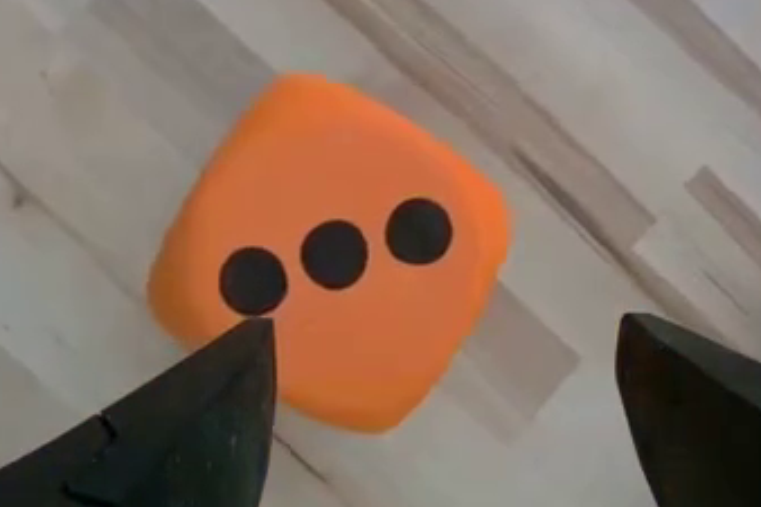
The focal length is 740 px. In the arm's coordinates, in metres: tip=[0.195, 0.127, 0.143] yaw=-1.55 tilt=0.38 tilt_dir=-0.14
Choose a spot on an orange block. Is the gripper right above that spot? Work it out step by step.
Orange block: at (336, 237)
Spot straight below the gripper: (416, 308)
Error right in the image ≈ -0.020 m
Error up in the image ≈ 0.018 m
Image right, in the arm's axes = (cos(yaw), sin(yaw)) = (cos(-1.55), sin(-1.55)) = (0.021, -1.000)
Image up, in the arm's axes = (-sin(yaw), cos(yaw)) = (1.000, 0.021)
Move = error right × image right + error up × image up = -0.020 × (0.021, -1.000) + 0.018 × (1.000, 0.021) = (0.018, 0.020) m
New position = tip + move = (0.195, 0.127) + (0.018, 0.020) = (0.213, 0.147) m
Length of the move = √(0.018² + 0.020²) = 0.027 m
Lined up (within 0.02 m)? 0.027 ≥ 0.02, so no
